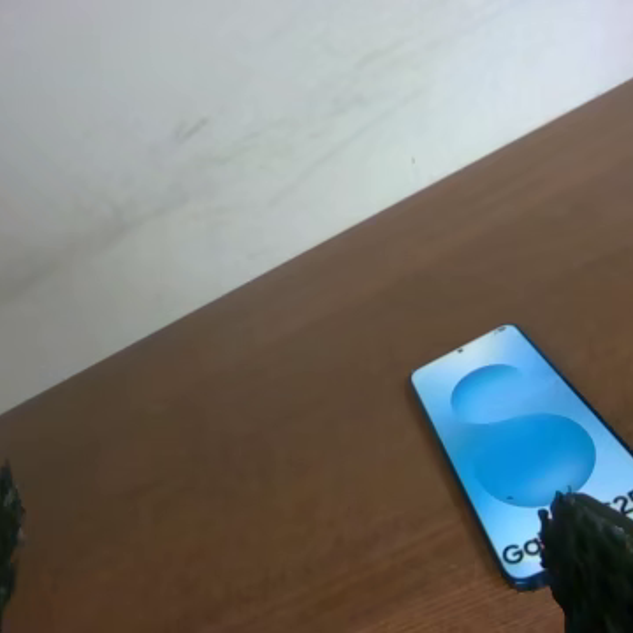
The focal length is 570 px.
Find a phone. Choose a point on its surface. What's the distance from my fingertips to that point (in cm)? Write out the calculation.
Where the fingertips would meet: pixel (286, 519), depth ≈ 9.5 cm
Phone: pixel (531, 447), depth ≈ 28.0 cm
Forward = object depth - fingertip depth = 28.0 - 9.5 = 18.5 cm
Right of the fingertips ≈ 11.9 cm
Down from the fingertips ≈ 3.0 cm
Total distance = √(forward² + right² + down²) = √(18.5² + 11.9² + 3.0²) = 22.2 cm
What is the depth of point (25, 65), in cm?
52.1
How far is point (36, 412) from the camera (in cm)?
64.6
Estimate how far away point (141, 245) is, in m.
0.61
